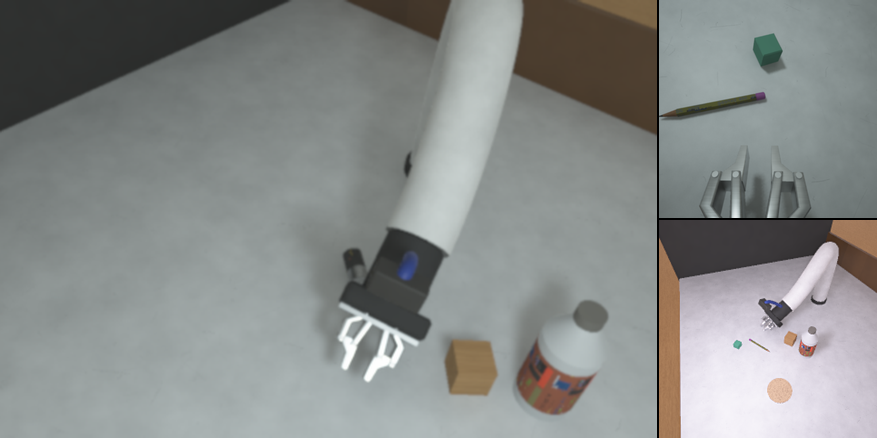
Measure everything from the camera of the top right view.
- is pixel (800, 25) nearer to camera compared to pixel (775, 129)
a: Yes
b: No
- b: No
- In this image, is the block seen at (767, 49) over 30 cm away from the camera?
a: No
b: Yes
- a: No
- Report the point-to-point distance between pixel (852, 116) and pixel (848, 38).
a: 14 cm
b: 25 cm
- a: 14 cm
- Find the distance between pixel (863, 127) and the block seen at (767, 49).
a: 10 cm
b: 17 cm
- b: 17 cm
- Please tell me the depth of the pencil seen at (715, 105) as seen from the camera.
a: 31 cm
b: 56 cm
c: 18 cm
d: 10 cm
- c: 18 cm
